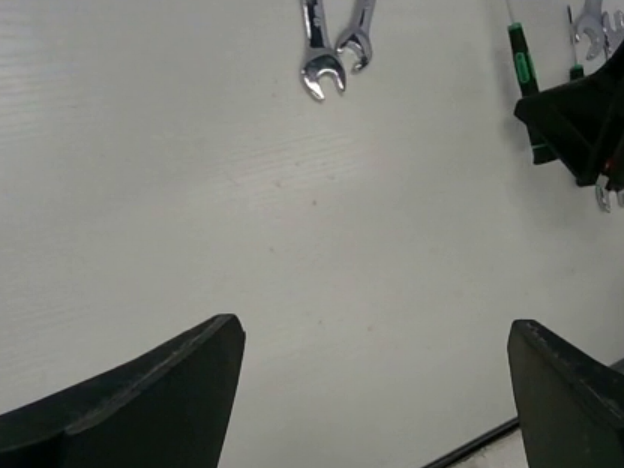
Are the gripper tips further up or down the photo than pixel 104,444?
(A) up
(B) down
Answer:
A
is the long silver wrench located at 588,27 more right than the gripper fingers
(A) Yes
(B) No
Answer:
A
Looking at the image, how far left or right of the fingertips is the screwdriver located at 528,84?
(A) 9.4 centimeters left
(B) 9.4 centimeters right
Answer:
B
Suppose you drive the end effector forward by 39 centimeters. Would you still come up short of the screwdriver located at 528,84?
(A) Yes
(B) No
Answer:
B
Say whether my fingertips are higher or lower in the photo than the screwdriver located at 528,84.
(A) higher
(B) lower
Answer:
B
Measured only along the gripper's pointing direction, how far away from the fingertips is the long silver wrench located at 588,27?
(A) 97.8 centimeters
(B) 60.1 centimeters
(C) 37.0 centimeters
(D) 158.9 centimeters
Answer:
C
